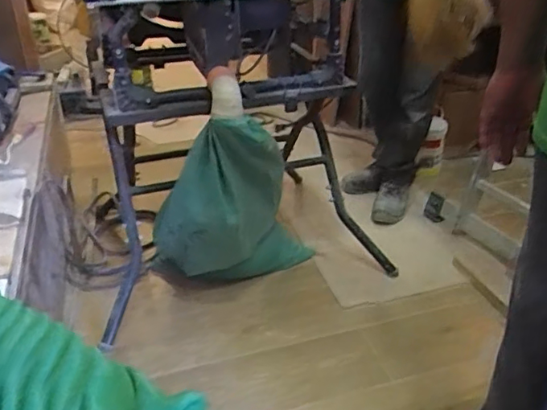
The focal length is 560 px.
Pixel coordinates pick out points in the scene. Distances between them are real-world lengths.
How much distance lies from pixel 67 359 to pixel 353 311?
4.232 feet

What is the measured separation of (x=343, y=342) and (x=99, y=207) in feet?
3.282

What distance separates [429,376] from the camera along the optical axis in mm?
1347

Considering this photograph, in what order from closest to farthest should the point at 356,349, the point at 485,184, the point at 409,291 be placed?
the point at 356,349 → the point at 409,291 → the point at 485,184

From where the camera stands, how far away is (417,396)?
134.2 centimetres

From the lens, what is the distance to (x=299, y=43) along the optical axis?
173.9 centimetres

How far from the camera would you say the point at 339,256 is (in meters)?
1.823

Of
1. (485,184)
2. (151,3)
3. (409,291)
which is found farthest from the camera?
(485,184)

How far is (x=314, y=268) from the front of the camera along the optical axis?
176.2 centimetres

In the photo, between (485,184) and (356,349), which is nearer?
(356,349)

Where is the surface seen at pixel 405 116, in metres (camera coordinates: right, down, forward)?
(0.478, -0.320, 1.995)

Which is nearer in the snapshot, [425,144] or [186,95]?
[186,95]

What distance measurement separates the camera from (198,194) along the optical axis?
1388 mm

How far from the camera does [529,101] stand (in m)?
0.782

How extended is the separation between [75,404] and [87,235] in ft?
5.153

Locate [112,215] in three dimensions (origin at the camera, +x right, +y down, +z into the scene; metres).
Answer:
(-0.556, 0.035, 1.958)

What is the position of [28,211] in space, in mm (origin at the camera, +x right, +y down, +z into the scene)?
(-553, 14, 1293)

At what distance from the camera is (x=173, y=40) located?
5.375 feet

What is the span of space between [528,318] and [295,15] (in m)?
1.127

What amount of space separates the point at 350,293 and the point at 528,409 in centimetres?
81.0

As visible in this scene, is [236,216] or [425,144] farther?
[425,144]

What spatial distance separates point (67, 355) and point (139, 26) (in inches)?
57.02

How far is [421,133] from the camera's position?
198.6cm
